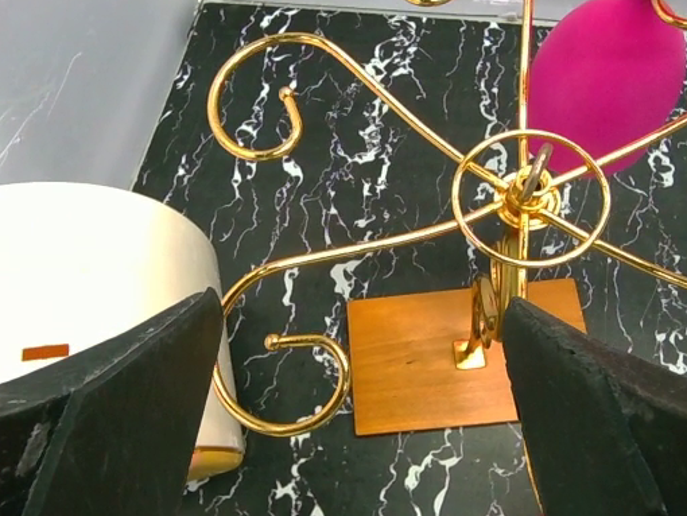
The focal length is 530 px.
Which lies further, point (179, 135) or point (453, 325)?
point (179, 135)

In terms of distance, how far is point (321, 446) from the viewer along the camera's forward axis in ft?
1.558

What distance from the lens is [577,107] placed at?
0.835 ft

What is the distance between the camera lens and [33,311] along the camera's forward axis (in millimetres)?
287

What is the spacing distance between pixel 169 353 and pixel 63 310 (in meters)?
0.213

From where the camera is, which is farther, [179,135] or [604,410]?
[179,135]

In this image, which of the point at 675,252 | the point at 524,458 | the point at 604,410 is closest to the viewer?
the point at 604,410

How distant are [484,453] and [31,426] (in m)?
0.443

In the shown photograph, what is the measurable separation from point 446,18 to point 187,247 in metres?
0.445

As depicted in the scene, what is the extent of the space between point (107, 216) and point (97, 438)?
275 millimetres

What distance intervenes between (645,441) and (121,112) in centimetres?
64.3

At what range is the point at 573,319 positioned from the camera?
0.462m

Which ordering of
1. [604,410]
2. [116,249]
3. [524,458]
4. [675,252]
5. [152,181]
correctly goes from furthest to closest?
1. [152,181]
2. [675,252]
3. [524,458]
4. [116,249]
5. [604,410]

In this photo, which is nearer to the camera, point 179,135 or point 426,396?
point 426,396

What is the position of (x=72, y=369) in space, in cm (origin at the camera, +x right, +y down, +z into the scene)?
(-4.6, 1.9, 9.2)

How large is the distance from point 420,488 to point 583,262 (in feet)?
0.848

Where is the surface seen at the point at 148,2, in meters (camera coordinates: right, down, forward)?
(-0.233, -0.306, 0.626)

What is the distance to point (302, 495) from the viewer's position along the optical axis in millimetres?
463

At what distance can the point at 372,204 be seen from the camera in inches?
21.72

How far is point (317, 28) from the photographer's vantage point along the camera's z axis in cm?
64.6

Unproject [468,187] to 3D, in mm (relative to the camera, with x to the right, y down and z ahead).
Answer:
(131, -73, 545)

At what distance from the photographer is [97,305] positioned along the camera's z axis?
301mm

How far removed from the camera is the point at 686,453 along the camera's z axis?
0.062 meters
